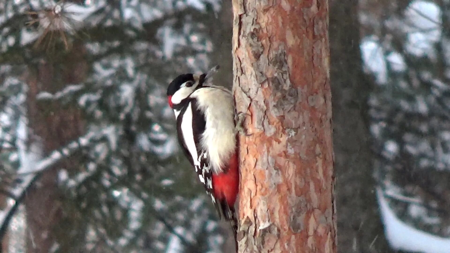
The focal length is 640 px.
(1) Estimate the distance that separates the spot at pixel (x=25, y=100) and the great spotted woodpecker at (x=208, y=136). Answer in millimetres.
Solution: 490
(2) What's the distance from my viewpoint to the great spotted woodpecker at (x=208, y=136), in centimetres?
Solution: 80.3
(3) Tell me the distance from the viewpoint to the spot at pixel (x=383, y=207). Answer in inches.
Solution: 40.9
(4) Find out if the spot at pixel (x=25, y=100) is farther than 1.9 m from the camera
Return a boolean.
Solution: false
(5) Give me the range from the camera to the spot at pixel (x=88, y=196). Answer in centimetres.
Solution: 113.4
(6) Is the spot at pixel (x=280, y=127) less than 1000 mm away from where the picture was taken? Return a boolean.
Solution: true
